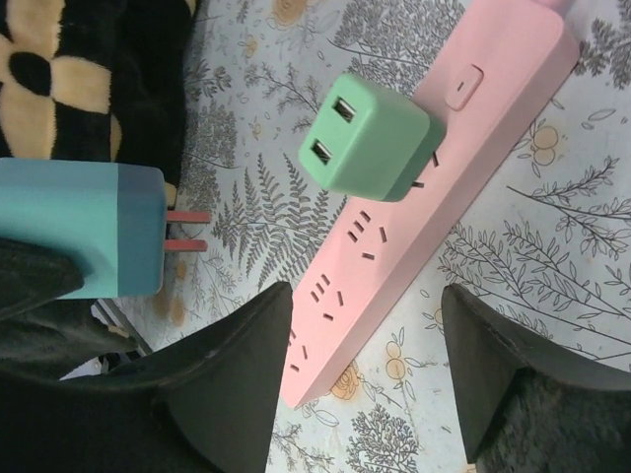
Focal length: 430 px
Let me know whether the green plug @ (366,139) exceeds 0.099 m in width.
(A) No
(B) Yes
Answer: (A) No
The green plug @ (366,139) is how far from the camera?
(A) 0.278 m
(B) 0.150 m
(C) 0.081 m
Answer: (B) 0.150 m
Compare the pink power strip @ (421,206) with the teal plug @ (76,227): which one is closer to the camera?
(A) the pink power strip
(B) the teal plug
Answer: (B) the teal plug
